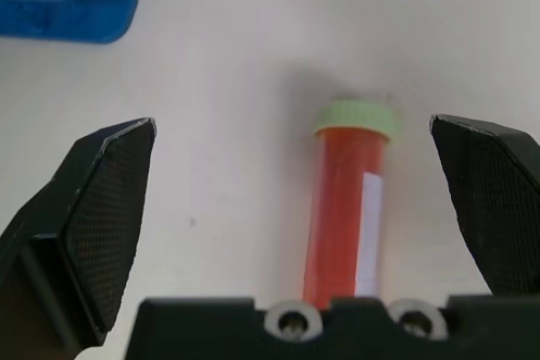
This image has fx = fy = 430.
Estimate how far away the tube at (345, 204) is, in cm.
17.1
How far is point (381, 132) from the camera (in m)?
0.179
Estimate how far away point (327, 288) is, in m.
0.165
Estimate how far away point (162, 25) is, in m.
0.244
